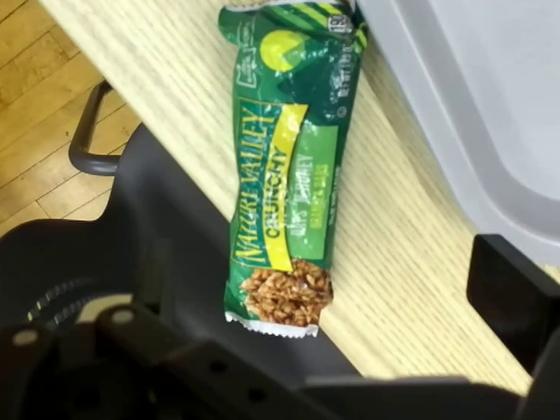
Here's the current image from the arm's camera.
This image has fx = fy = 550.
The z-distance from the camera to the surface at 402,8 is 7.0 inches.
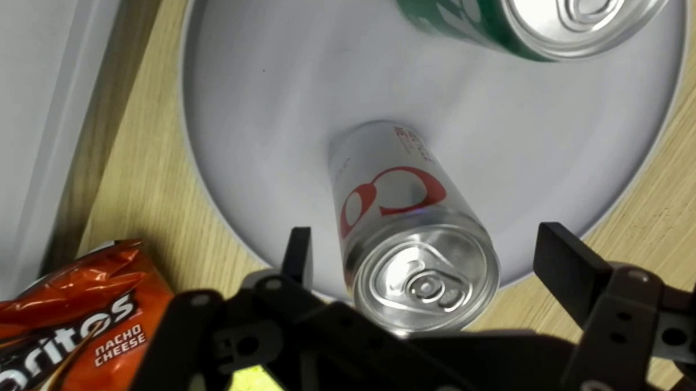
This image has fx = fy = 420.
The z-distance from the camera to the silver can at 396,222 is 5.5 inches.
